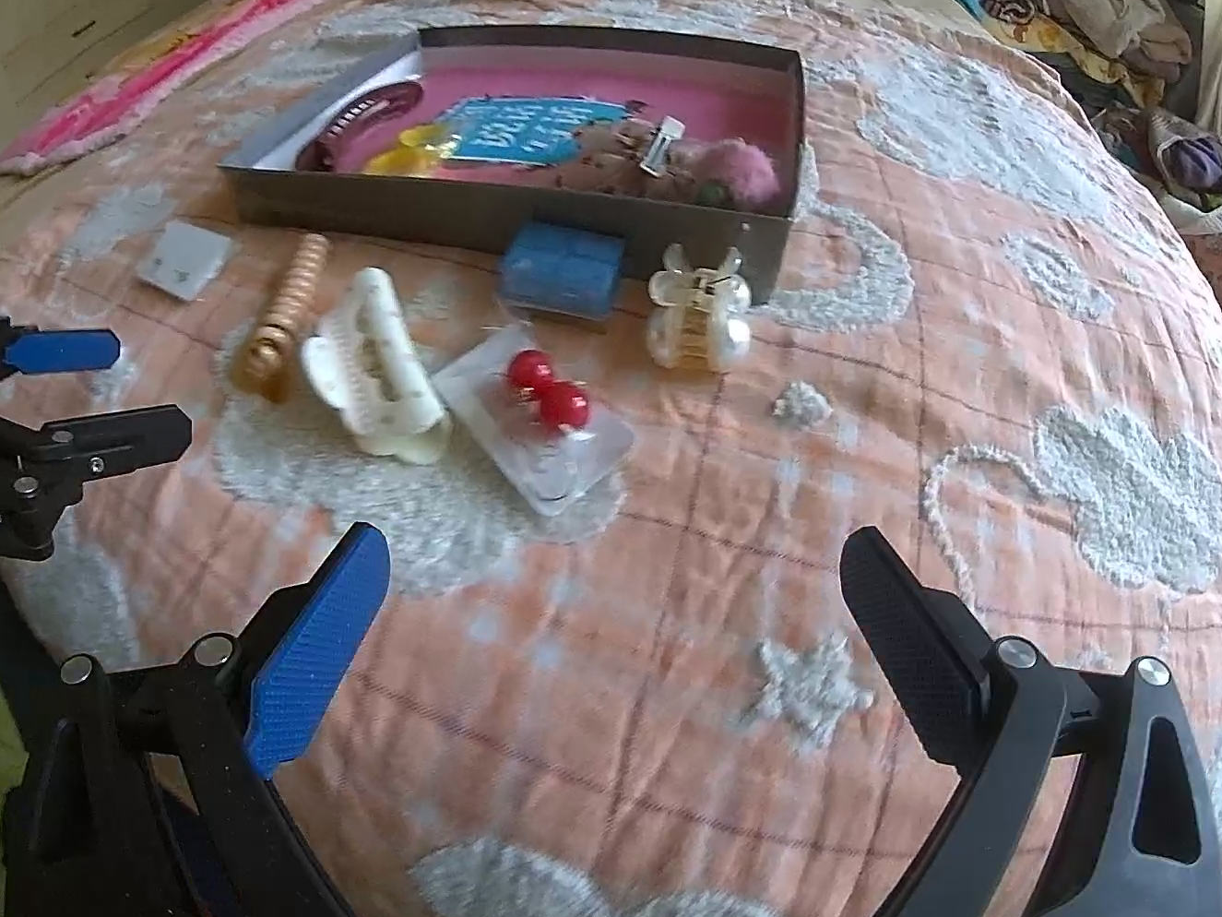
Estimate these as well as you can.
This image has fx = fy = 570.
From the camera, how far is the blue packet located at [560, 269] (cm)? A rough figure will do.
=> 20 centimetres.
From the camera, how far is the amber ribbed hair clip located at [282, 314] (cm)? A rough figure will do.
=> 20 centimetres.
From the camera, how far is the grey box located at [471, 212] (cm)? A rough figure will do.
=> 22 centimetres.
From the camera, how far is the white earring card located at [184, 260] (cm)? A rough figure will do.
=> 23 centimetres.
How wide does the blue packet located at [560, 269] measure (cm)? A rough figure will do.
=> About 4 centimetres across.
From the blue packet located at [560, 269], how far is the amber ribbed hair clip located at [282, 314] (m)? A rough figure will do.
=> Best guess: 0.12 metres.
